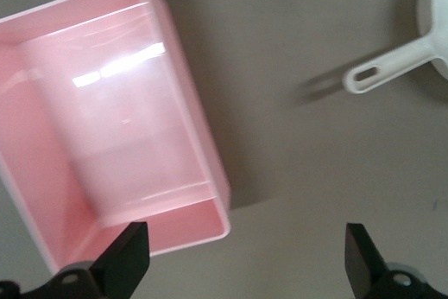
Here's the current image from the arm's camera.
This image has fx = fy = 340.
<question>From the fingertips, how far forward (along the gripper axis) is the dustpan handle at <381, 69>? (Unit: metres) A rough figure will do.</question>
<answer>The dustpan handle at <381, 69> is 0.25 m ahead.</answer>
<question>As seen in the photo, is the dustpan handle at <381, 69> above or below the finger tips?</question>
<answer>The dustpan handle at <381, 69> appears above the finger tips in the photo.</answer>
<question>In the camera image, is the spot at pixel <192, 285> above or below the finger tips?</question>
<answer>In the camera image, the spot at pixel <192, 285> is below the finger tips.</answer>
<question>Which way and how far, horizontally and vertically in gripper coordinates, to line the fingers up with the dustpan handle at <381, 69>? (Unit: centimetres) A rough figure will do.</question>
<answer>Go 15 cm right and 10 cm up.</answer>
